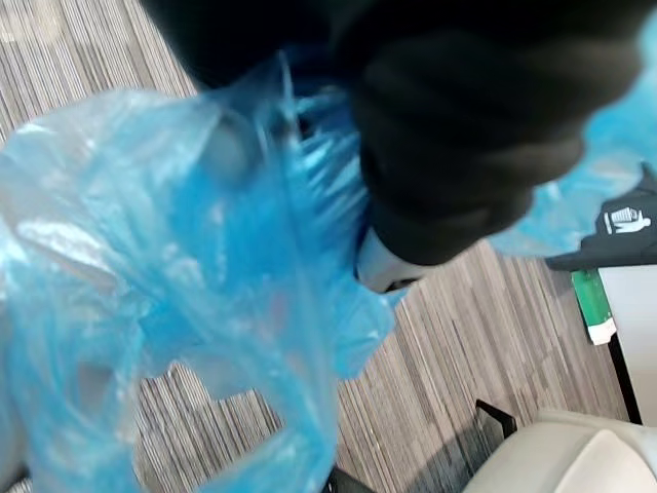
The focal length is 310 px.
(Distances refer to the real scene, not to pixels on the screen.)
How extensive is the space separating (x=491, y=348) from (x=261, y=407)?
2.627ft

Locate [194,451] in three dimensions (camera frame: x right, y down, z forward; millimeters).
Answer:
(-247, 334, 527)

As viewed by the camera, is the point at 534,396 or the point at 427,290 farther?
the point at 534,396

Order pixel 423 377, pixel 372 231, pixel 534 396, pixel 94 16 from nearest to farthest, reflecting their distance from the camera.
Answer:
1. pixel 372 231
2. pixel 94 16
3. pixel 423 377
4. pixel 534 396

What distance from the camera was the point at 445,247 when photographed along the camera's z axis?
0.068 m

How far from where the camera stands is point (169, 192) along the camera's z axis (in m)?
0.090

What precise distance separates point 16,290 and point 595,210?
0.684 ft

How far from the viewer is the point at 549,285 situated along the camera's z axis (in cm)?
136.6

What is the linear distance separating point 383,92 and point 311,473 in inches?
6.70

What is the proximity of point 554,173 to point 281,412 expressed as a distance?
0.131m

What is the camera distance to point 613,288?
1315 mm

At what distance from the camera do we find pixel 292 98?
0.072 m

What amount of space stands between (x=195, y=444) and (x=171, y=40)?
628mm

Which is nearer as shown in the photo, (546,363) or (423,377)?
(423,377)

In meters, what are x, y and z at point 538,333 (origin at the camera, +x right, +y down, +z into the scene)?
(0.792, 0.317, 1.257)

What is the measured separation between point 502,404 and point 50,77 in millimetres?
1390

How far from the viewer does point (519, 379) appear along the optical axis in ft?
3.715

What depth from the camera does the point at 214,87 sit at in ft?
0.244

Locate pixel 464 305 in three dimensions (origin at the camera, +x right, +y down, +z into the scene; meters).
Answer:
(0.400, 0.165, 1.008)

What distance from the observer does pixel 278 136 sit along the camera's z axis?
77 mm

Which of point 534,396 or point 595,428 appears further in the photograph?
point 534,396

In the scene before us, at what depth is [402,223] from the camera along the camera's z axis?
65mm

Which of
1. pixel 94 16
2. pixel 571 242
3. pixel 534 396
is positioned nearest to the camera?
pixel 571 242
